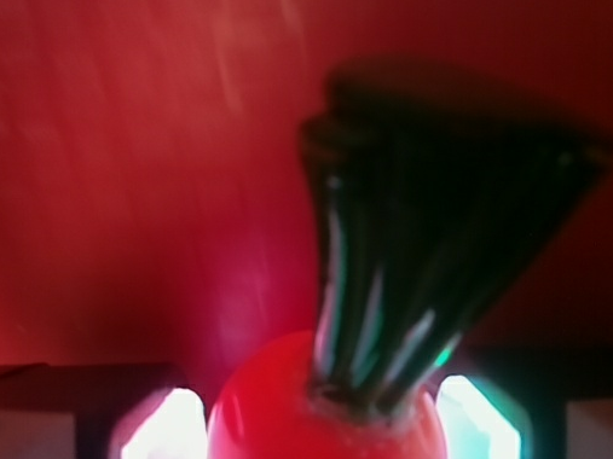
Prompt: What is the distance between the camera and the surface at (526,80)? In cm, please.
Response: 5 centimeters.

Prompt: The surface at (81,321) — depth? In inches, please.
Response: 3 inches.

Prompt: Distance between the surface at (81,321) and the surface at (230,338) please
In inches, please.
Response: 1 inch.

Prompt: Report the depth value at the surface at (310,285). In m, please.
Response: 0.06 meters.

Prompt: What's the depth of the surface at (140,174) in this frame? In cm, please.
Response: 6 centimeters.

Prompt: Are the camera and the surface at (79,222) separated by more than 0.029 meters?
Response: Yes.

